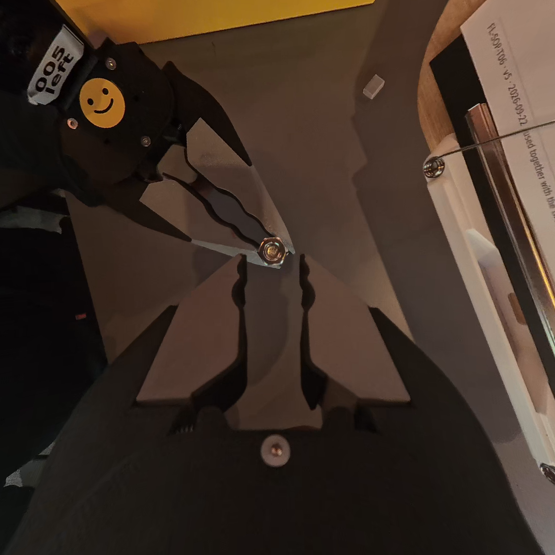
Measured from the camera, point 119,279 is 30.1 centimeters away.
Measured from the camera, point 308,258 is 12.9 centimeters away.
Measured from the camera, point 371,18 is 22.9 centimeters away.
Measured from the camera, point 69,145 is 14.8 centimeters away.
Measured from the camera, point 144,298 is 29.5 centimeters away.
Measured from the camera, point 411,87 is 22.6 centimeters away.
